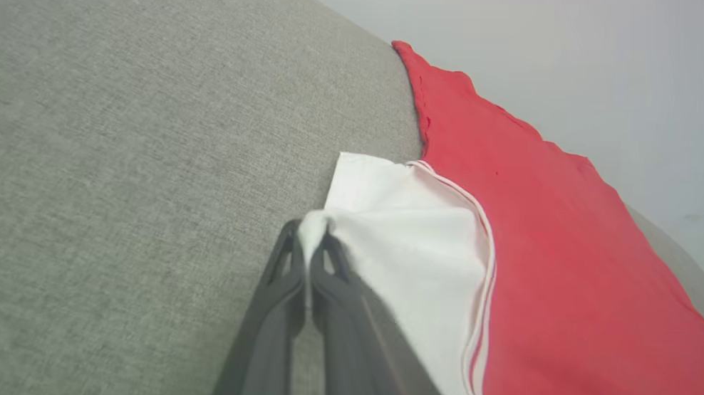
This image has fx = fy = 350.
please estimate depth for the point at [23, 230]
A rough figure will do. 108 mm
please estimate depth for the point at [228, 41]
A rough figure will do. 223 mm
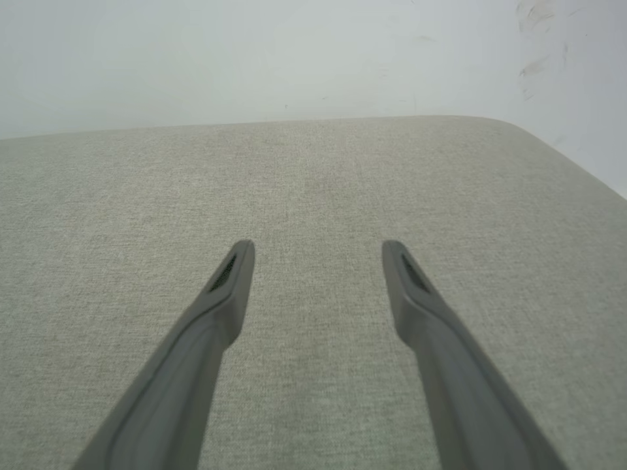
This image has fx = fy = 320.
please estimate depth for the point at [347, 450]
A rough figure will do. 141 mm
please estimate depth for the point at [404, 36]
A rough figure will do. 508 mm
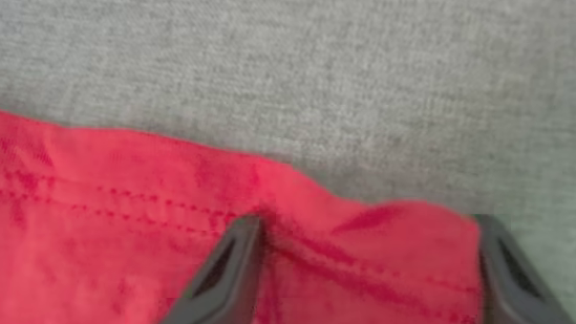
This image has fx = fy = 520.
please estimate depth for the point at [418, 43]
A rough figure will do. 117 mm
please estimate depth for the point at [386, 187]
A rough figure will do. 106 mm
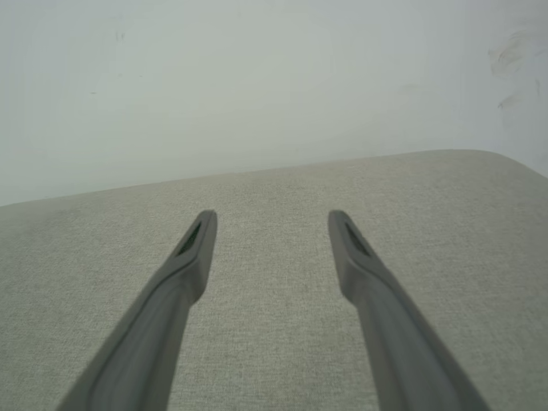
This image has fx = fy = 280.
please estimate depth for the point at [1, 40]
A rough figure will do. 530 mm
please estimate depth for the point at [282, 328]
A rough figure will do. 216 mm
